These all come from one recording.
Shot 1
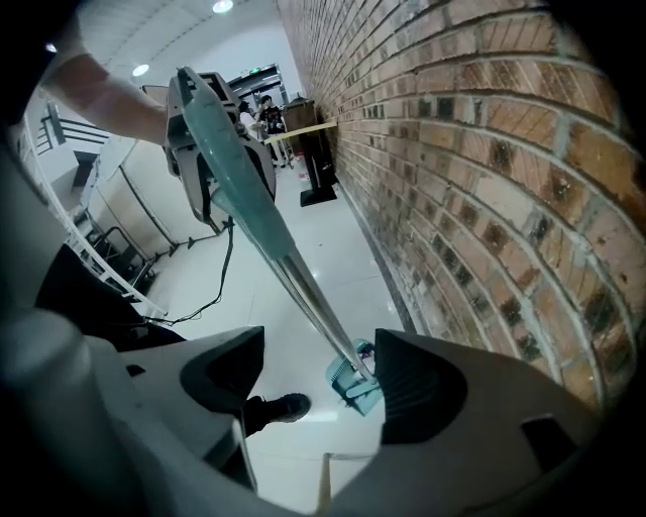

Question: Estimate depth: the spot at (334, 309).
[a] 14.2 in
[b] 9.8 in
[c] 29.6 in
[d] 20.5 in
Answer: [c]

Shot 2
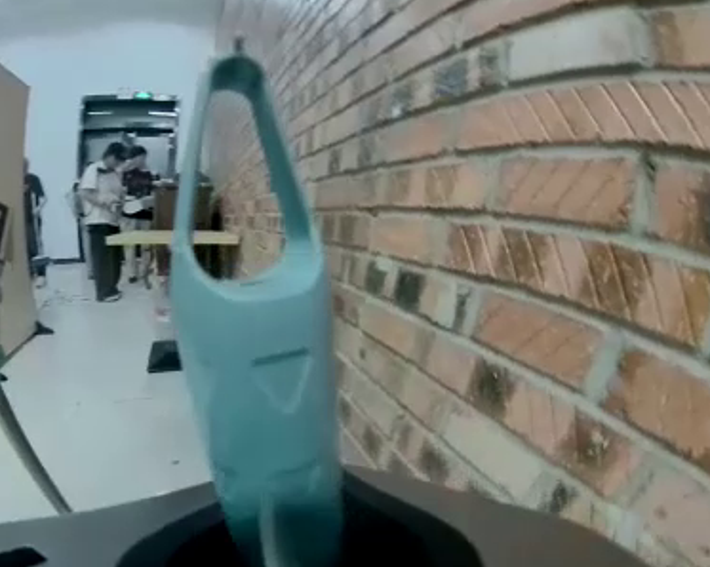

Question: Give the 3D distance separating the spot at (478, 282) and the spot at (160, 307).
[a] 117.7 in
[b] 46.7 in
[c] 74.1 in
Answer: [c]

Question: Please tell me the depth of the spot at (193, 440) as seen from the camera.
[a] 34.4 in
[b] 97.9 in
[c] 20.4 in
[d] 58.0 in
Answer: [a]

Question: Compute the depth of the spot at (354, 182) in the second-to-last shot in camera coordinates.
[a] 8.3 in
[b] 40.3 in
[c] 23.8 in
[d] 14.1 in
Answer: [b]

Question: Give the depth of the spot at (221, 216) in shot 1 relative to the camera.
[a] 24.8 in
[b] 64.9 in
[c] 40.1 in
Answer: [b]

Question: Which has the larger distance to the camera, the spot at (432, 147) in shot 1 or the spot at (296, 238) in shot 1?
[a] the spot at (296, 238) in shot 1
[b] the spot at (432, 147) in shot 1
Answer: [a]

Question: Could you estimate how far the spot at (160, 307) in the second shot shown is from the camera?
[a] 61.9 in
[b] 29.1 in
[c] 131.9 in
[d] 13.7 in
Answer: [a]

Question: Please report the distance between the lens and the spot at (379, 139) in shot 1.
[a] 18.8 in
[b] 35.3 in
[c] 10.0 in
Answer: [a]

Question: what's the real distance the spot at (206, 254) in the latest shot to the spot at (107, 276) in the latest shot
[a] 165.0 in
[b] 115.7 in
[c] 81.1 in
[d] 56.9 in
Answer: [d]

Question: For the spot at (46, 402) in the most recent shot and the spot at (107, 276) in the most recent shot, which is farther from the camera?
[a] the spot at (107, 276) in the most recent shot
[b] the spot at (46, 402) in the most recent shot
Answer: [a]

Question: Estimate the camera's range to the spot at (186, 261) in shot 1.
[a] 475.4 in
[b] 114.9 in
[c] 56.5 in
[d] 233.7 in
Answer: [c]

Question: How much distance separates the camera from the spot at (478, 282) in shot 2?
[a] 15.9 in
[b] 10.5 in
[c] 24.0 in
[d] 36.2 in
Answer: [b]

